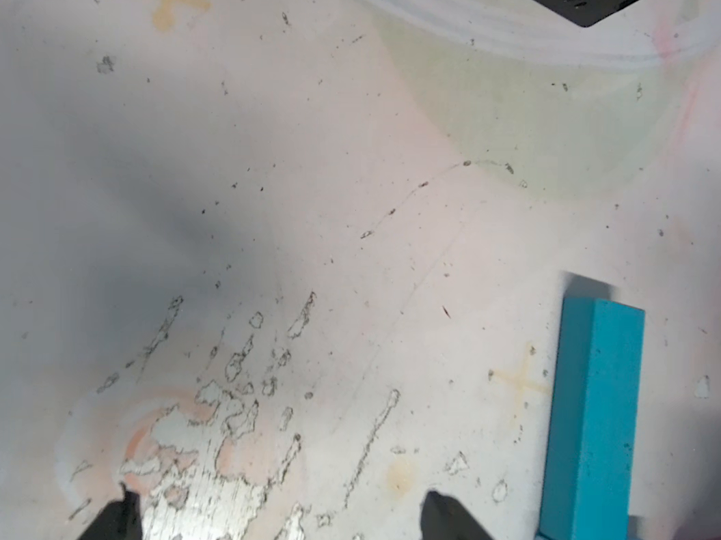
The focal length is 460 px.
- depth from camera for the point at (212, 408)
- ~141 mm
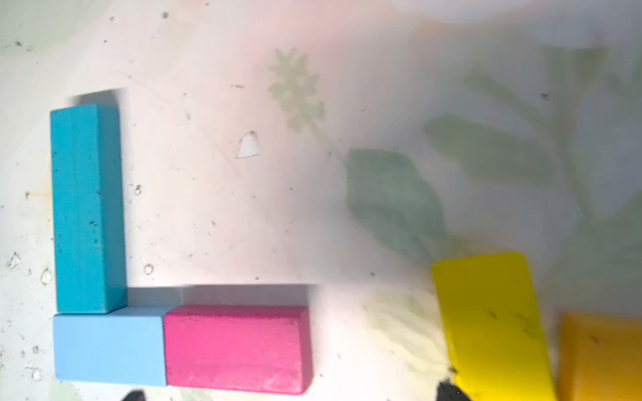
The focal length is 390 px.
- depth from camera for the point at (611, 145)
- ~144 mm
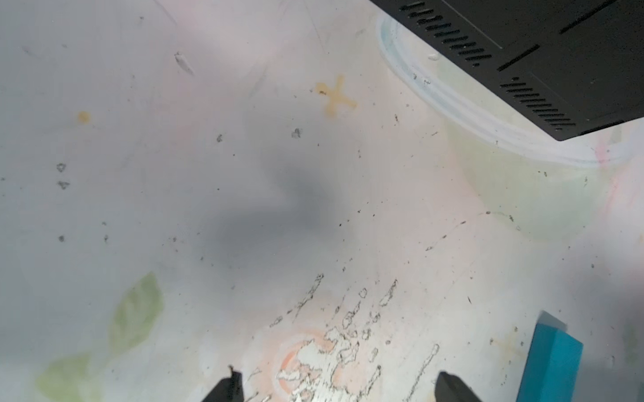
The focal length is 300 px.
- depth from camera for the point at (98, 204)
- ~129 mm
